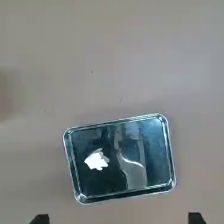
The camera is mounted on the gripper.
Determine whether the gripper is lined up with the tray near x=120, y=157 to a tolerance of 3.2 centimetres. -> no
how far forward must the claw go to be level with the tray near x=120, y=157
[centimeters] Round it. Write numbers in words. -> forty-four centimetres
